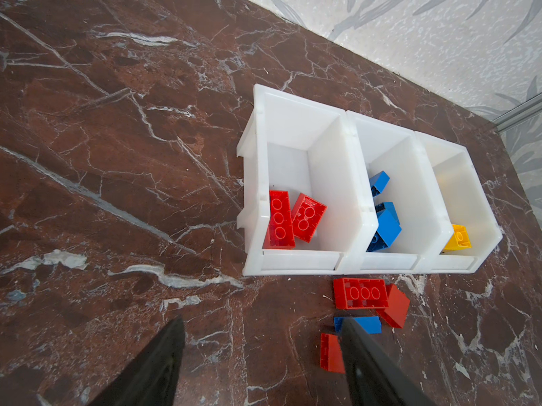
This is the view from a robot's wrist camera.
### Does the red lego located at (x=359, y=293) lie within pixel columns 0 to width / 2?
no

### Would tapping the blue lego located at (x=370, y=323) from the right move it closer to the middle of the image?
yes

